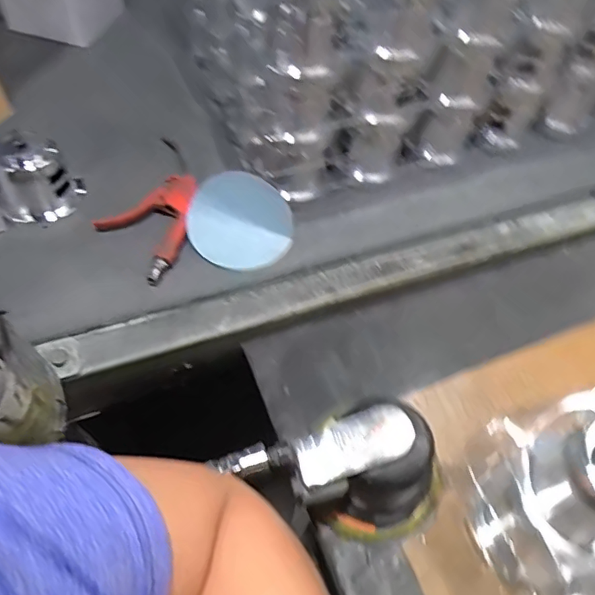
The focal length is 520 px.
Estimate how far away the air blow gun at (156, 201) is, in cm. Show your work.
Endpoints: (172, 140), (98, 231)
Real size ≈ 13.2 cm
Apparent size = √((172 - 98)² + (231 - 140)²) = 117 px
Depth = focal length × real size / apparent size = 520 × 13.2 / 117 = 58.7 cm
